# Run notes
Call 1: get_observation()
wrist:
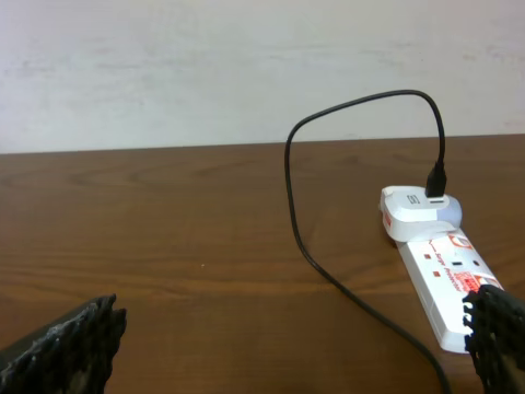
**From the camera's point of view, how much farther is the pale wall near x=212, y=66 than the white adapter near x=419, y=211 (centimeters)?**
22.2

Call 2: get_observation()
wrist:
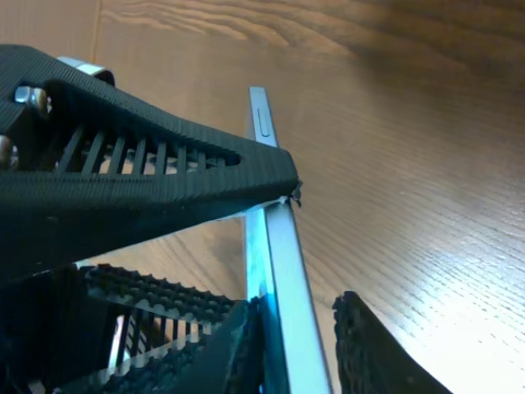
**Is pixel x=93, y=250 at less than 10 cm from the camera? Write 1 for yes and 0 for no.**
1

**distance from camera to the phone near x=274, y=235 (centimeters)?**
8.7

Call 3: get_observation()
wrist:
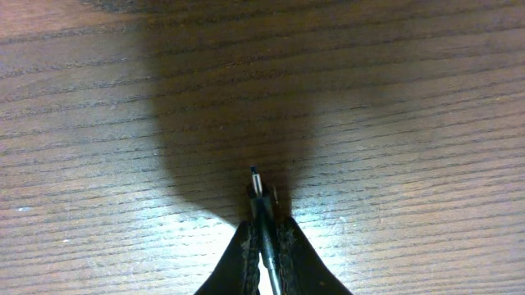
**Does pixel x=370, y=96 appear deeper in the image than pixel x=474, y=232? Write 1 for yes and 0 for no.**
0

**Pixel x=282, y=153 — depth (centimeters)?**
8.4

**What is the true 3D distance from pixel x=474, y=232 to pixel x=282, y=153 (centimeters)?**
8.2

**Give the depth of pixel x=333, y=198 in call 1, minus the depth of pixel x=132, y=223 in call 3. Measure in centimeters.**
35.2

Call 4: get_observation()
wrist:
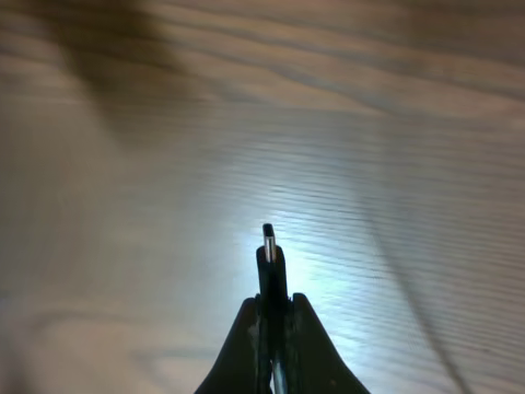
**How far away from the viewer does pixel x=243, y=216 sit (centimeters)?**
22.8

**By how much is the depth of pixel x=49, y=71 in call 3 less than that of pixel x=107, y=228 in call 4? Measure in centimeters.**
19.1

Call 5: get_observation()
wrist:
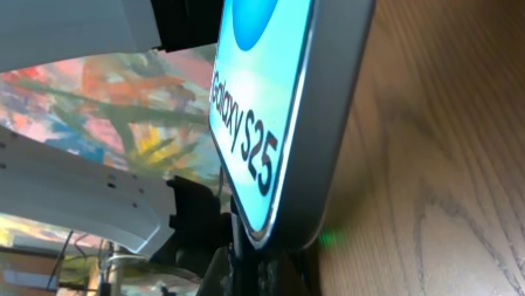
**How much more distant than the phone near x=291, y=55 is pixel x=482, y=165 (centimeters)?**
22.7

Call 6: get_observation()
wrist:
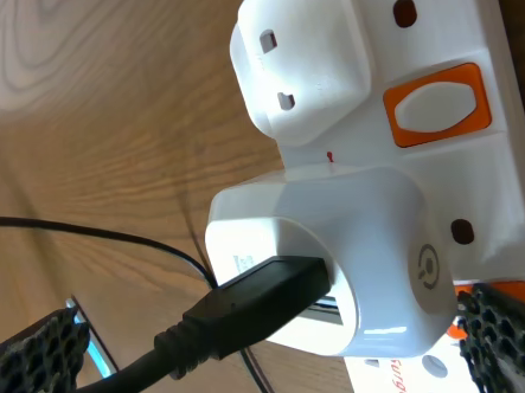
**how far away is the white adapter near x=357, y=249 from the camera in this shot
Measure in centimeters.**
8.0

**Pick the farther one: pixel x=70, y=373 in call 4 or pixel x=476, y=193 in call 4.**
pixel x=70, y=373 in call 4

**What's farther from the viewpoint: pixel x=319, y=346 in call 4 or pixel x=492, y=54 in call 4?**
pixel x=492, y=54 in call 4

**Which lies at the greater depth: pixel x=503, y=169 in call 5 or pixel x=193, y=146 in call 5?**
pixel x=193, y=146 in call 5

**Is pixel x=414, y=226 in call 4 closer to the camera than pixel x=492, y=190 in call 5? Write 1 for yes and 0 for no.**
1

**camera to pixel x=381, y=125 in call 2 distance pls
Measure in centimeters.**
24.4

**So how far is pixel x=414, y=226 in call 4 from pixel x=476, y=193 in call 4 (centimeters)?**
3.6

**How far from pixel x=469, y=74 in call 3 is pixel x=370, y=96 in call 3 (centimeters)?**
2.9

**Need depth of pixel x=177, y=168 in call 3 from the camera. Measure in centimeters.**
8.5

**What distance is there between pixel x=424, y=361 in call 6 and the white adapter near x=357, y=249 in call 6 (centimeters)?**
6.0

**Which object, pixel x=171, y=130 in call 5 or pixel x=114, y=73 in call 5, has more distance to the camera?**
pixel x=171, y=130 in call 5

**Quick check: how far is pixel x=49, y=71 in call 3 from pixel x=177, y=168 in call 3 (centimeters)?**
4.3

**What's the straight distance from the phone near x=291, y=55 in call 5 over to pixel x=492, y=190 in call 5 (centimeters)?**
26.7

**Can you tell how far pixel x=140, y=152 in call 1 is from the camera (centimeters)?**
62.1

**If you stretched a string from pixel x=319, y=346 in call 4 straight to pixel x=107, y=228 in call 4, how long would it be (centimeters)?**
23.2

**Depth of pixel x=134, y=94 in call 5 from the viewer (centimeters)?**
103.0

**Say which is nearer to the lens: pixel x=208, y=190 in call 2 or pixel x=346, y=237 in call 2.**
pixel x=208, y=190 in call 2

